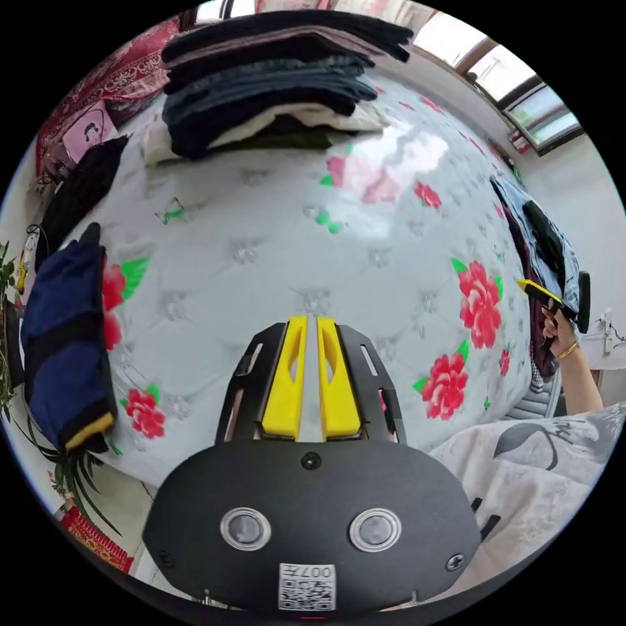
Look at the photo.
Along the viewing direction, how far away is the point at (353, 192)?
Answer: Around 27.1 centimetres.
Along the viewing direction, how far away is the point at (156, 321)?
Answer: Around 19.3 centimetres.
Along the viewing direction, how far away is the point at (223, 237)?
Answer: Around 22.1 centimetres.
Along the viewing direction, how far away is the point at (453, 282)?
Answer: Around 29.9 centimetres.
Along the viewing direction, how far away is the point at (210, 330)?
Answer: Around 20.9 centimetres.
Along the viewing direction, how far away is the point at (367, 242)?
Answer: Around 26.5 centimetres.
